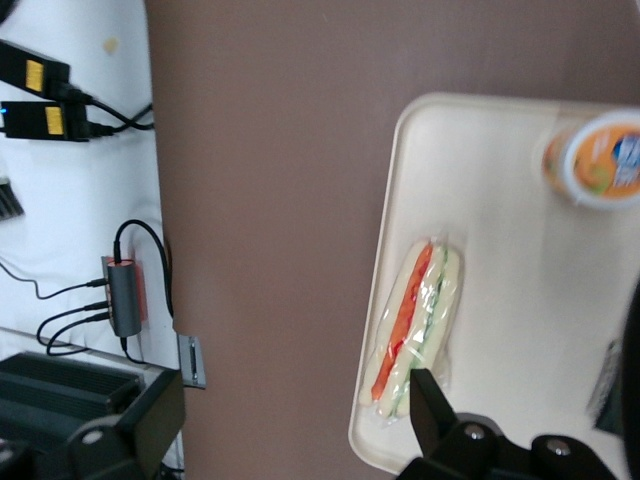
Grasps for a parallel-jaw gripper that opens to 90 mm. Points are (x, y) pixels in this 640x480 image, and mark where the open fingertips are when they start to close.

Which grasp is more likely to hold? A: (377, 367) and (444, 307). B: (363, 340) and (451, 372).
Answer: B

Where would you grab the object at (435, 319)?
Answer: [[368, 321], [456, 353]]

